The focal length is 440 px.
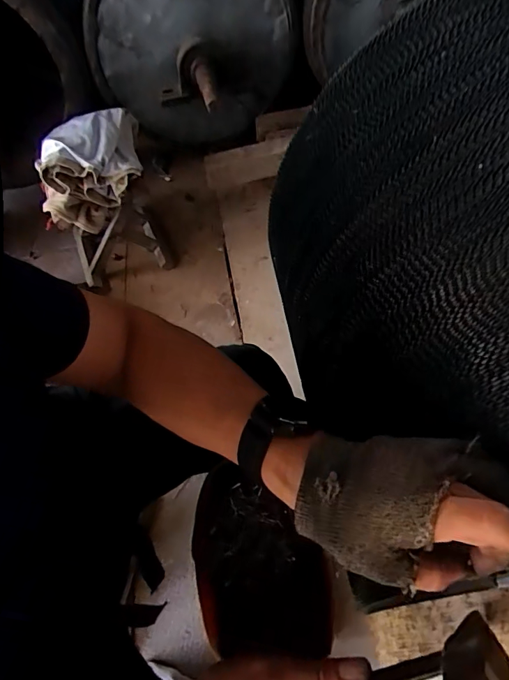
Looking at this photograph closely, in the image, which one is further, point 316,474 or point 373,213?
point 373,213

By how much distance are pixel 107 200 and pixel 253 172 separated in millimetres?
436

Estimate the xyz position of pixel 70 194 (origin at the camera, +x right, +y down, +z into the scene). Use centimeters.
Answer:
(-41.1, -32.4, 98.2)

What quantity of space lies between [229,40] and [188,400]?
1.206 m

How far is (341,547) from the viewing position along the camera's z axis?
269mm

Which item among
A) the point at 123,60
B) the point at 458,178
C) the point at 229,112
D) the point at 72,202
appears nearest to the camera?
the point at 458,178

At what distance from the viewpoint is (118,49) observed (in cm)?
119.5

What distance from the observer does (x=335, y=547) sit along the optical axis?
27.0 cm

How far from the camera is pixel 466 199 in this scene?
0.366 meters

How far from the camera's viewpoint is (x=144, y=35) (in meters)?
1.180

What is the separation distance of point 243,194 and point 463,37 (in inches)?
39.78

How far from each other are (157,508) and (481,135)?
2.825 feet

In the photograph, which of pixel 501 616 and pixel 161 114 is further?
pixel 161 114

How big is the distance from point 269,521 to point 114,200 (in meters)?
0.820

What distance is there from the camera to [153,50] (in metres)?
1.202

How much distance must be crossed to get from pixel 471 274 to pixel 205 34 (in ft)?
3.874

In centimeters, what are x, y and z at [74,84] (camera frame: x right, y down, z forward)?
(-50.3, -71.6, 123.4)

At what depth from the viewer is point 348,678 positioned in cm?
27.4

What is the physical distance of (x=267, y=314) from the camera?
115.8cm

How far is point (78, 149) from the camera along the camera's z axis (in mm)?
966

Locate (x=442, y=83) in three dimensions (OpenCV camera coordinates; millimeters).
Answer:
(182, -248, 427)

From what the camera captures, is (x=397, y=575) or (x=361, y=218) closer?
(x=397, y=575)

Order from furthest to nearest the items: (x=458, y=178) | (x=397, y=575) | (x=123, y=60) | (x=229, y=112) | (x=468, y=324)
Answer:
(x=229, y=112) → (x=123, y=60) → (x=458, y=178) → (x=468, y=324) → (x=397, y=575)
